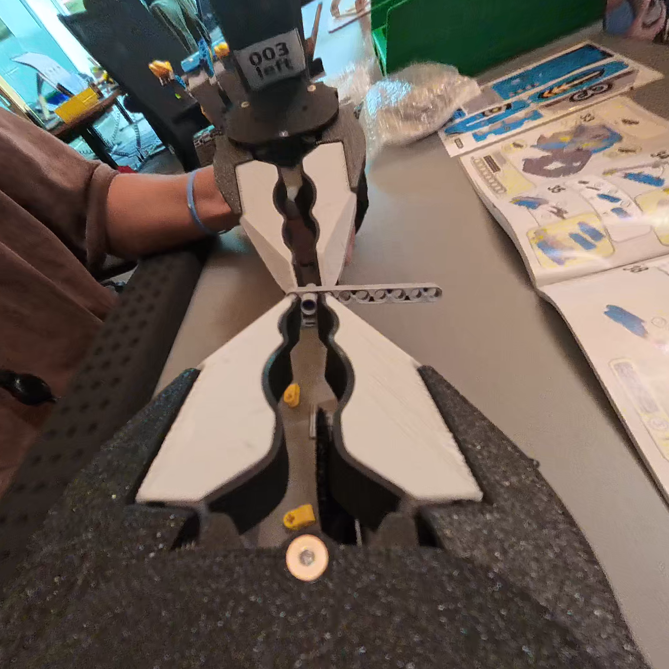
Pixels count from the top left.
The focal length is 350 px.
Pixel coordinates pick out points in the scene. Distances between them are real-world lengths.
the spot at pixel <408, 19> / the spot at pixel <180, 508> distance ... 0.512m
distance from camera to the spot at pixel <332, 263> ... 0.174m
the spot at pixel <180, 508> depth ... 0.061m
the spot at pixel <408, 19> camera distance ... 0.391m
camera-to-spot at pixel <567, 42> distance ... 0.408m
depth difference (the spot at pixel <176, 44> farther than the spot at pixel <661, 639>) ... 1.148m
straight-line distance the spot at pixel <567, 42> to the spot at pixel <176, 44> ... 1.435m
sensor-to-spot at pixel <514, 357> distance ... 0.204m
